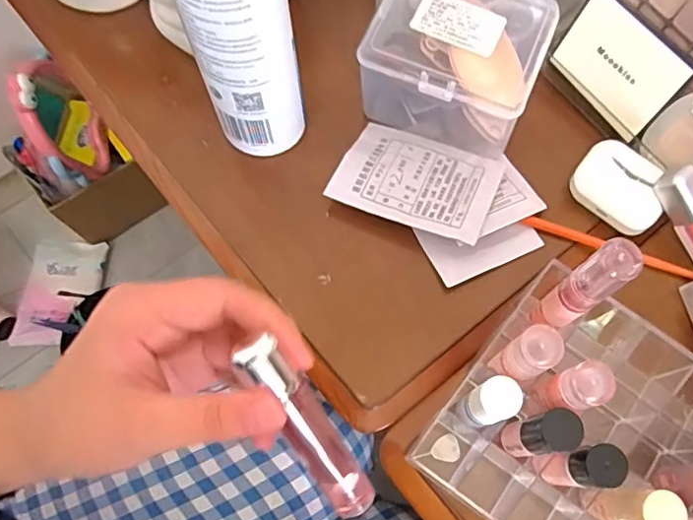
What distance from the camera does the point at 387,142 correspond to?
36.6cm

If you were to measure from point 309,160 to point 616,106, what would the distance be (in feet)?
0.657

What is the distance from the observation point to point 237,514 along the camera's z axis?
0.332m

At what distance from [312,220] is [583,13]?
212 millimetres

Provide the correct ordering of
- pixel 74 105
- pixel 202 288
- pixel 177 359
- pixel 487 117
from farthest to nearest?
pixel 74 105 → pixel 487 117 → pixel 177 359 → pixel 202 288

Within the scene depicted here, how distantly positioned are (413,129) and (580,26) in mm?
121

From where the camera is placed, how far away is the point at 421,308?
33.1cm

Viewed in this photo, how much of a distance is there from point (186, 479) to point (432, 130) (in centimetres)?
26.8

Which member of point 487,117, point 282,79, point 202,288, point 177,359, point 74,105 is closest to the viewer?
point 202,288

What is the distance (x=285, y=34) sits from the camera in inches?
11.58

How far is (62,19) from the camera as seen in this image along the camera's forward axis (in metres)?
0.423

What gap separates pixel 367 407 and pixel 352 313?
0.185 ft

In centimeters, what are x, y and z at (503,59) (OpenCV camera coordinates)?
(9.1, -11.4, 32.3)

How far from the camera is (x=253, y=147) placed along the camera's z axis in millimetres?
361

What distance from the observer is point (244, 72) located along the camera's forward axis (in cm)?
30.3

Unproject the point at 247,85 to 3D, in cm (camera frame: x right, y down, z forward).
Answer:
(-5.0, -9.0, 31.1)

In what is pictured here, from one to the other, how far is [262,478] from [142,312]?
16.2 centimetres

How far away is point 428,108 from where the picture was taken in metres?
0.366

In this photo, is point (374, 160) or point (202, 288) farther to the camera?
point (374, 160)

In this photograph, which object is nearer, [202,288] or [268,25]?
[202,288]

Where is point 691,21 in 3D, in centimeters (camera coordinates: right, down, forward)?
(20.9, -14.4, 32.9)

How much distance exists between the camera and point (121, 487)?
349 millimetres
